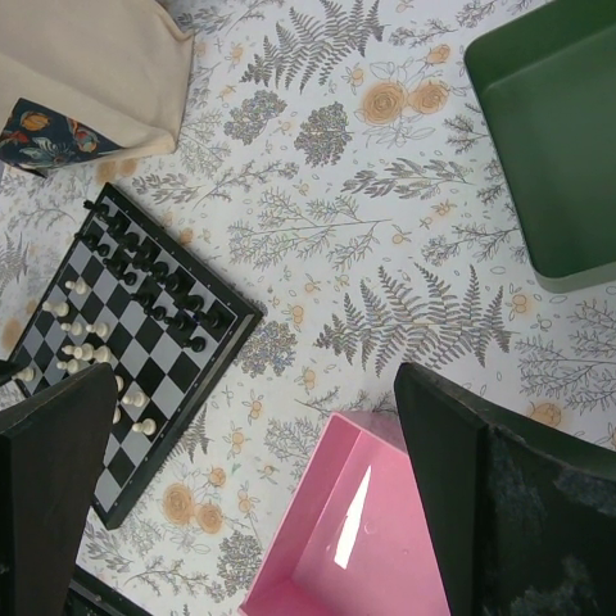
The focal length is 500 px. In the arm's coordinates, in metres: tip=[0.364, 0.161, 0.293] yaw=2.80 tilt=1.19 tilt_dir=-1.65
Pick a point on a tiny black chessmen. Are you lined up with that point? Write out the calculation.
Tiny black chessmen: at (128, 285)
Spot straight below the gripper: (455, 413)
Error right in the picture ≈ -0.324 m
Error up in the picture ≈ 0.148 m
Picture right, in the arm's axes = (cos(yaw), sin(yaw)) = (cos(2.80), sin(2.80)) = (-0.942, 0.335)
Picture up, in the arm's axes = (-sin(yaw), cos(yaw)) = (-0.335, -0.942)
Move = error right × picture right + error up × picture up = -0.324 × (-0.942, 0.335) + 0.148 × (-0.335, -0.942) = (0.256, -0.248) m
Target = tip + move = (0.364, 0.161) + (0.256, -0.248) = (0.620, -0.087) m
Distance to move = √(0.256² + (-0.248)²) = 0.356 m
Lined up (within 0.02 m)? 0.356 ≥ 0.02, so no
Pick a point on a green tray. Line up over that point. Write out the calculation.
Green tray: at (567, 80)
Spot straight below the gripper: (455, 413)
Error right in the picture ≈ 0.105 m
Error up in the picture ≈ 0.236 m
Picture right, in the arm's axes = (cos(yaw), sin(yaw)) = (cos(2.80), sin(2.80)) = (-0.942, 0.335)
Picture up, in the arm's axes = (-sin(yaw), cos(yaw)) = (-0.335, -0.942)
Move = error right × picture right + error up × picture up = 0.105 × (-0.942, 0.335) + 0.236 × (-0.335, -0.942) = (-0.178, -0.187) m
Target = tip + move = (0.364, 0.161) + (-0.178, -0.187) = (0.186, -0.026) m
Distance to move = √((-0.178)² + (-0.187)²) = 0.258 m
Lined up already (within 0.02 m)? 0.258 ≥ 0.02, so no
